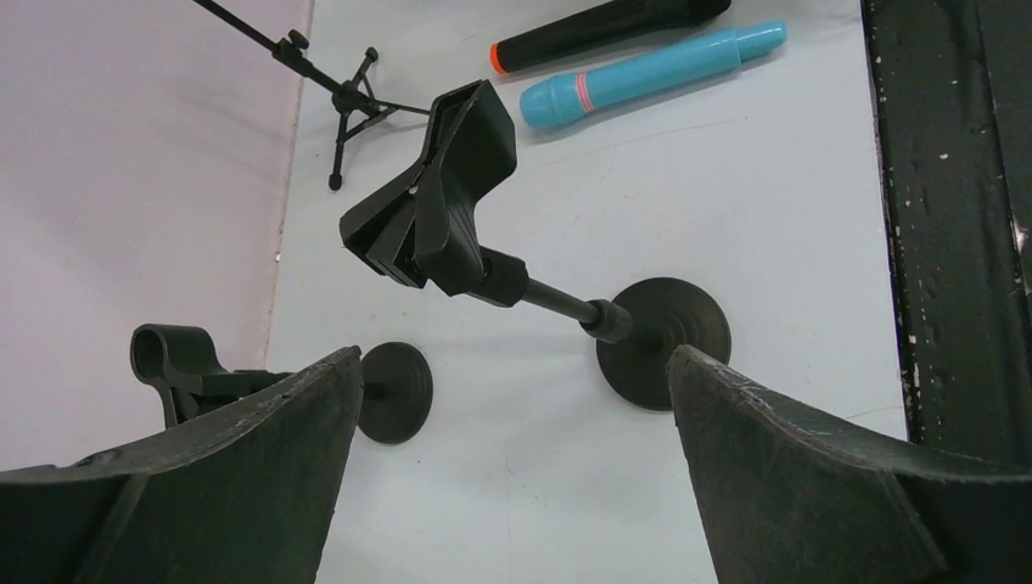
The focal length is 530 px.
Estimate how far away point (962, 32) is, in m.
0.369
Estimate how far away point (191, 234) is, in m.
0.668
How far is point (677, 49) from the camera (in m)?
0.452
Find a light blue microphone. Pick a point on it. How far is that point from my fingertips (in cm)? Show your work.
Where the fingertips would meet: pixel (514, 360), depth ≈ 14.9 cm
Light blue microphone: pixel (567, 96), depth ≈ 49.6 cm
Forward = object depth - fingertip depth = 49.6 - 14.9 = 34.7 cm
Right of the fingertips ≈ 4.7 cm
Down from the fingertips ≈ -20.5 cm
Distance = √(forward² + right² + down²) = √(34.7² + 4.7² + (-20.5)²) = 40.6 cm
